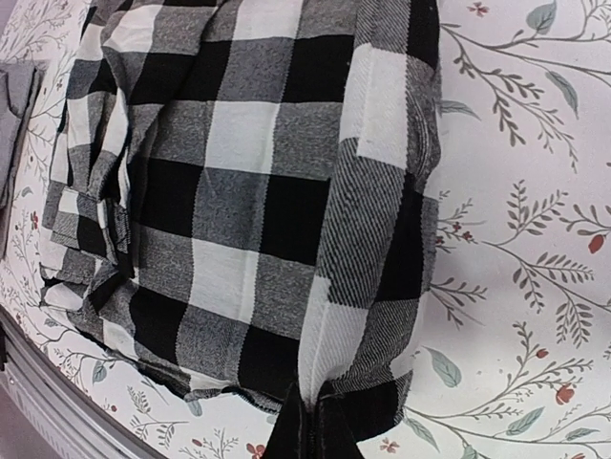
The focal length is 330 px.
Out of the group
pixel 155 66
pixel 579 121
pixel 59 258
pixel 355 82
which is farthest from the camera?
pixel 59 258

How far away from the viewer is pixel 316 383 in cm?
8.4

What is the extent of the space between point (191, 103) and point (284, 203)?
8.3 cm

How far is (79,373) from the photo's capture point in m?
0.22

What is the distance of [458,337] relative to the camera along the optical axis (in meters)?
0.14

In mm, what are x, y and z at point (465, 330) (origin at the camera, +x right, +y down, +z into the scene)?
(74, 48, 136)

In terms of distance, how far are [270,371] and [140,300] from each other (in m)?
0.09

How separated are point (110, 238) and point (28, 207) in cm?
18.3

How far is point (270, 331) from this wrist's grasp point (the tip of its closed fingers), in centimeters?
6.5

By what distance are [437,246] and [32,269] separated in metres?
0.35

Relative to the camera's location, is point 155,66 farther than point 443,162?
Yes

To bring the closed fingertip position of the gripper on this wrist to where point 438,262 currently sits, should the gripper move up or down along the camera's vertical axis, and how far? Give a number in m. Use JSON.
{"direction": "up", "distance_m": 0.037}

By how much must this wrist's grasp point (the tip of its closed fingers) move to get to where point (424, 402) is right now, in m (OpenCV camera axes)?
(0.058, 0.035, 0.047)

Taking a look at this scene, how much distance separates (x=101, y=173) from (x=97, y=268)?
70 mm

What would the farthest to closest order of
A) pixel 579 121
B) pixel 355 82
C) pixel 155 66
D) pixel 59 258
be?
pixel 59 258 → pixel 155 66 → pixel 579 121 → pixel 355 82

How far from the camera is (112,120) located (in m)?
0.17

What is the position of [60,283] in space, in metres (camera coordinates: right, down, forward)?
(-0.182, 0.041, 0.190)

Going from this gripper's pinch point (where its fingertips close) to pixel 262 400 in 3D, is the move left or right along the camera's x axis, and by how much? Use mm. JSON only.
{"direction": "left", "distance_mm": 25}

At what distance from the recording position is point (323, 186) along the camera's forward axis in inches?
5.86

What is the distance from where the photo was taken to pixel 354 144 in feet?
0.31

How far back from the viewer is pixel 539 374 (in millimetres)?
123

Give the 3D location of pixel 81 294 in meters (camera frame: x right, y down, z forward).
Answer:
(-0.158, 0.046, 0.187)

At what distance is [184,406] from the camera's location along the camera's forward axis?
18.4 cm

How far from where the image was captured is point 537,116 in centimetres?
12.4

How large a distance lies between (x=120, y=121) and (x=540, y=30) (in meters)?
0.24

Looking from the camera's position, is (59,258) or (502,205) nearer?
(502,205)

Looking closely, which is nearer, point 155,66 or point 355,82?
point 355,82
